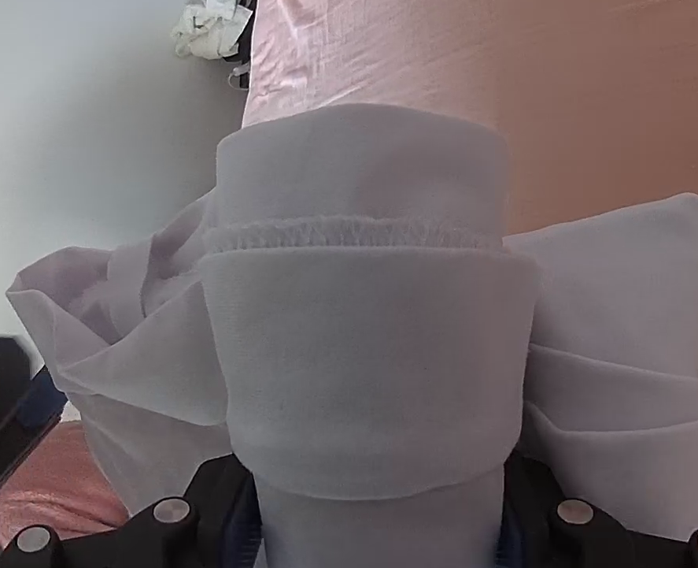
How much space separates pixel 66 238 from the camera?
171.6cm

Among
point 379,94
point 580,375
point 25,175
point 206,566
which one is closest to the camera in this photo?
point 206,566

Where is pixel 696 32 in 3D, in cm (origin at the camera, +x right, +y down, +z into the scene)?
(17.0, -12.8, 17.4)

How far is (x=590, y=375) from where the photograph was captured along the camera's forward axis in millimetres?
102

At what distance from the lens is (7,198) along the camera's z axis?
5.188ft

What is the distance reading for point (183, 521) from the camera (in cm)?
7.3

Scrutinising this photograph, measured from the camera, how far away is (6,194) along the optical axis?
1579mm

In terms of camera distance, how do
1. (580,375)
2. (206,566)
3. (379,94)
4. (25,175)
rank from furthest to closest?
(25,175) > (379,94) > (580,375) > (206,566)

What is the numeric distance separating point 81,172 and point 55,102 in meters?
0.330

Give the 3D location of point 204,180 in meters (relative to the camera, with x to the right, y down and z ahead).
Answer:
(-0.618, -0.440, 1.988)

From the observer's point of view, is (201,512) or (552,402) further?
(552,402)

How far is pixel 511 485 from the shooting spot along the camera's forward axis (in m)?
0.086

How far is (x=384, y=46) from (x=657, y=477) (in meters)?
0.441

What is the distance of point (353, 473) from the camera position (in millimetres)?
77

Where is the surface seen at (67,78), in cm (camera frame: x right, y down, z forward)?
(-119.2, -85.6, 167.1)

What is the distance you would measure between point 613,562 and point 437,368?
0.044 metres

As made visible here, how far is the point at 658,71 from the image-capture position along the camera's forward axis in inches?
7.76

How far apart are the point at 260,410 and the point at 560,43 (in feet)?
0.918

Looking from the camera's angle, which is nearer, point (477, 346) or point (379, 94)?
point (477, 346)

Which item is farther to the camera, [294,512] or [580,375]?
[580,375]

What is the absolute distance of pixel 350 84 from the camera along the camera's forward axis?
1.608 ft

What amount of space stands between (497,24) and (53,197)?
1.897 metres

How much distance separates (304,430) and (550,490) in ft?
0.161
